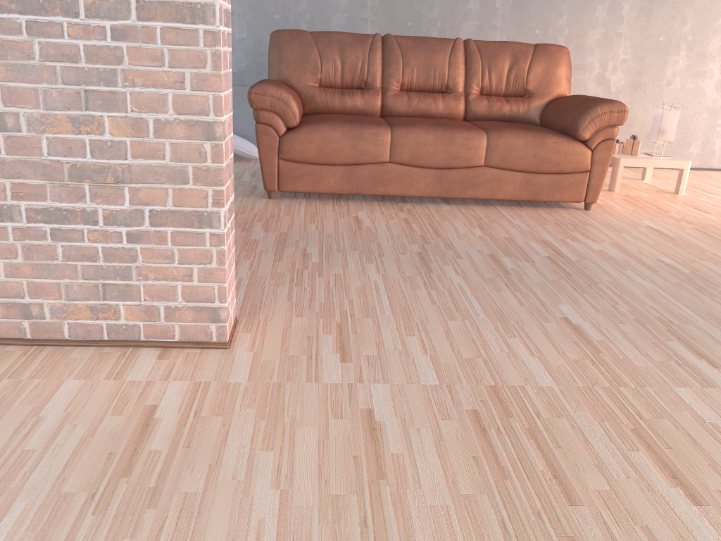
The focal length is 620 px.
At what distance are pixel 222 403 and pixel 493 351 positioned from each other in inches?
33.0

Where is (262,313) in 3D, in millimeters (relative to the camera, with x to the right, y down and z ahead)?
(-329, 145, 2094)

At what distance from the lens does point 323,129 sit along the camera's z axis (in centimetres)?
353

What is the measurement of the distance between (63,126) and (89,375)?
65cm

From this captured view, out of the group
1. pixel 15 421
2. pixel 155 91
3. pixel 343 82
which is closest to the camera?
pixel 15 421

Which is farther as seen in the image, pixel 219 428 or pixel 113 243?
pixel 113 243

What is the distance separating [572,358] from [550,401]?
0.98 feet

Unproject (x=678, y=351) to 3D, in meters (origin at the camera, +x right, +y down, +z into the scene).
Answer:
(1.01, 0.26, 1.98)

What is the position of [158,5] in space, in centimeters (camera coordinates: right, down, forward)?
(-49, -65, 153)

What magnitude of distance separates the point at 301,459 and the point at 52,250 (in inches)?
36.4

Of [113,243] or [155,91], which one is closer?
[155,91]

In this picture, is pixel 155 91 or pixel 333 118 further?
pixel 333 118

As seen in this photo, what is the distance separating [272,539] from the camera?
1140mm

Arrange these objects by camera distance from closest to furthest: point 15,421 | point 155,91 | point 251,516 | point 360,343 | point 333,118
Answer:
1. point 251,516
2. point 15,421
3. point 155,91
4. point 360,343
5. point 333,118

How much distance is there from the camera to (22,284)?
1740 mm

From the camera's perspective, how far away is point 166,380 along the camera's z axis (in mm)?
1651

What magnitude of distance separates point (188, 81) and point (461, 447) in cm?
112

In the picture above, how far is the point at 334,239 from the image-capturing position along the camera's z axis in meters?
2.96

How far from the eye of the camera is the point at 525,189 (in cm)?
371

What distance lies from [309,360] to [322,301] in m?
0.45

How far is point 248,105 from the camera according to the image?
4.96 metres

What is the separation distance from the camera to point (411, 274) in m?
2.55

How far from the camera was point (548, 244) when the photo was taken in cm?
306
